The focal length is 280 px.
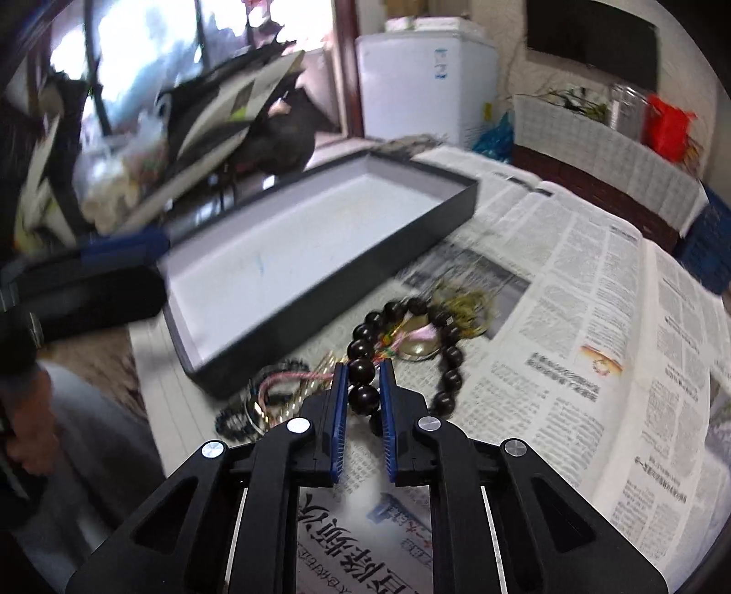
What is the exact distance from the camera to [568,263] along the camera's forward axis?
22.1 cm

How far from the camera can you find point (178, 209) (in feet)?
3.29

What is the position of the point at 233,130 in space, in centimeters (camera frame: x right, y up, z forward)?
(-55.1, 71.2, 91.5)

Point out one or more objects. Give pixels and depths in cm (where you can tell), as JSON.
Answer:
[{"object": "small dark bead string", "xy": [279, 393]}, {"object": "newspaper", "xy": [594, 297], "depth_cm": 18.9}, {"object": "box", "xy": [304, 244], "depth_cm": 26.4}]

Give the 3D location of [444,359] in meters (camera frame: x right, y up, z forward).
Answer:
(0.049, -0.036, 0.168)

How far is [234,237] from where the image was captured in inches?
10.96

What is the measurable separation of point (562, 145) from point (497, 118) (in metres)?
0.61

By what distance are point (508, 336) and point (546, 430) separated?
0.07m

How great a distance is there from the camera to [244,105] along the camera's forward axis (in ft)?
2.91

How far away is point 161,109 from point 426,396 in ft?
4.13

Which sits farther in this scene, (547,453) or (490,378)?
(490,378)

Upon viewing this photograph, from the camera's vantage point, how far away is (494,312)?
0.631 ft

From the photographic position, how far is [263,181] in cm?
139.8

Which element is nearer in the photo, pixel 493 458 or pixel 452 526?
pixel 452 526

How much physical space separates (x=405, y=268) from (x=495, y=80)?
2.02 m

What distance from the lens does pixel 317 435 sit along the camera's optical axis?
0.08 meters

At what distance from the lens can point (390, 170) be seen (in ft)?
1.11

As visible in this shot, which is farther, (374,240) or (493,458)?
(374,240)
